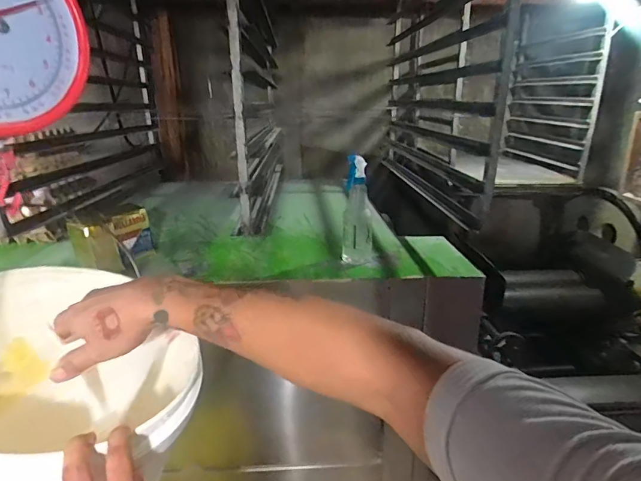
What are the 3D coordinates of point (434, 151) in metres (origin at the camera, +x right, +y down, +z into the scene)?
(0.466, -0.365, 1.691)

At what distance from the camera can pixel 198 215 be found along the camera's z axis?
4.358 feet

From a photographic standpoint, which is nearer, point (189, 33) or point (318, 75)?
point (189, 33)

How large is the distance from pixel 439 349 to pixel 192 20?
6.105ft

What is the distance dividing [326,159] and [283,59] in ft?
1.736

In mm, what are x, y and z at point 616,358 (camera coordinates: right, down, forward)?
(933, 373, 1300)

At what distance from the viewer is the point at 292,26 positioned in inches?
62.12

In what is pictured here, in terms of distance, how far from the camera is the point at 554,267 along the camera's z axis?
1.490 meters

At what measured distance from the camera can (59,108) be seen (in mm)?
442

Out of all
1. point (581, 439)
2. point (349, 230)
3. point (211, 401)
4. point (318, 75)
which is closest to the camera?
point (581, 439)

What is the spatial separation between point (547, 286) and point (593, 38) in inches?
31.40

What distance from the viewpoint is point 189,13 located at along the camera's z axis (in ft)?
5.694

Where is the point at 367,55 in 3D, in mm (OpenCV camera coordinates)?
(204, -799, 1781)

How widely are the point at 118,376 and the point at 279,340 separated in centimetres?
25.4

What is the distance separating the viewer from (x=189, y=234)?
1139 millimetres

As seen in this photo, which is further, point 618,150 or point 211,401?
point 618,150

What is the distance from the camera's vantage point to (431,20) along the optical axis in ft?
4.699

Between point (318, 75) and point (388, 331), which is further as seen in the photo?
point (318, 75)

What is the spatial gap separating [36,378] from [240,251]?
54.1 centimetres

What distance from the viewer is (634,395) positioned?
3.793 ft

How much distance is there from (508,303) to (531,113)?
0.844 metres

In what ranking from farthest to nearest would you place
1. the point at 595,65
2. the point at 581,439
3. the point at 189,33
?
the point at 189,33 → the point at 595,65 → the point at 581,439

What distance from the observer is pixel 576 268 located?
1417 millimetres
